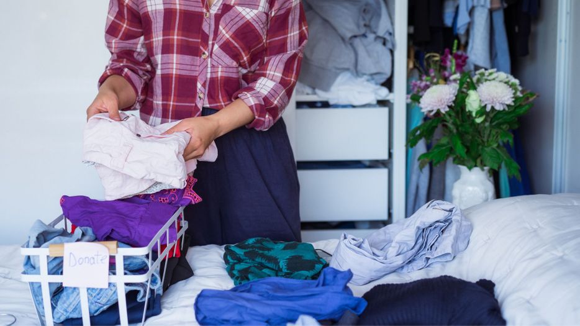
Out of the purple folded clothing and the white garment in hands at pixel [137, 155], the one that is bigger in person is the white garment in hands.
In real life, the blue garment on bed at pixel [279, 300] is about 0.33 metres long.
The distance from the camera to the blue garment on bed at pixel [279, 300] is 1.82 metres.
